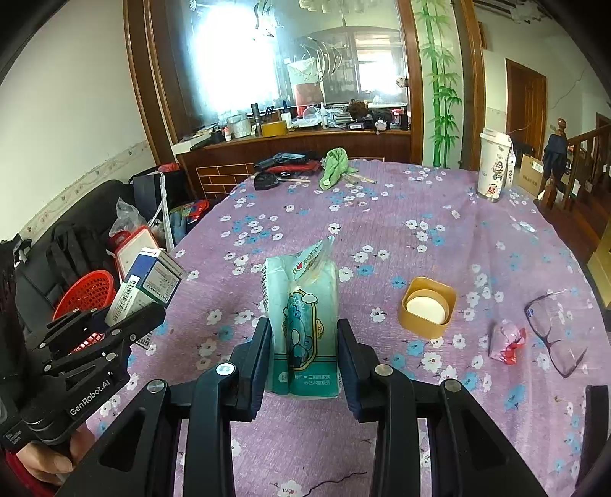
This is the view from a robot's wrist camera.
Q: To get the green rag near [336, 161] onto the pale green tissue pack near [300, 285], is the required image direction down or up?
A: down
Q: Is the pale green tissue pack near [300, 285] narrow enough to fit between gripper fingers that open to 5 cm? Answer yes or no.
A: yes
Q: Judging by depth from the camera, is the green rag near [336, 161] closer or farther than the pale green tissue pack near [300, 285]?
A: farther
